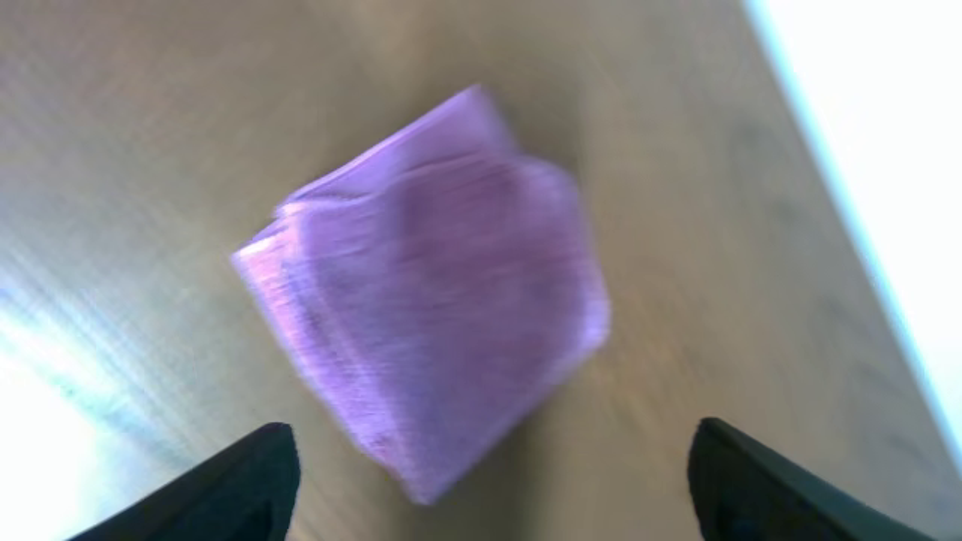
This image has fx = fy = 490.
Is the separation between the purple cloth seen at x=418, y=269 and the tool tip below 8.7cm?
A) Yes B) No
B
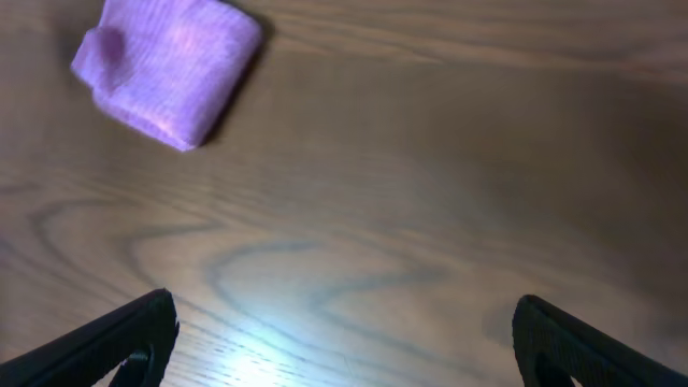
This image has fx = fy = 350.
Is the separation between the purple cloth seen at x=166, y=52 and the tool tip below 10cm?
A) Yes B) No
B
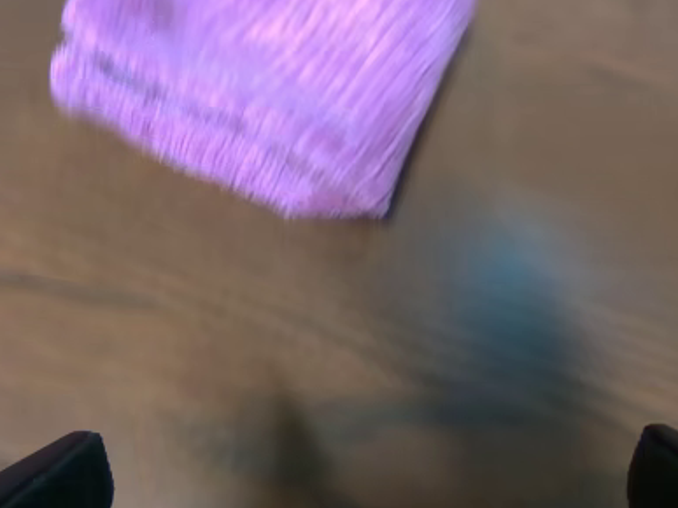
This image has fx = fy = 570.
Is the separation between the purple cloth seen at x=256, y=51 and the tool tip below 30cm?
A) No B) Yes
B
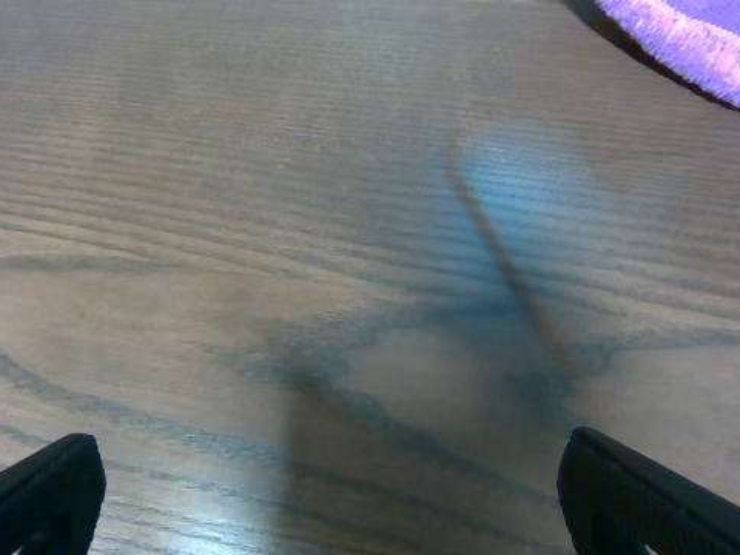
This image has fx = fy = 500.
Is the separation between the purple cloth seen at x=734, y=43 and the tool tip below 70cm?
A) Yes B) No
A
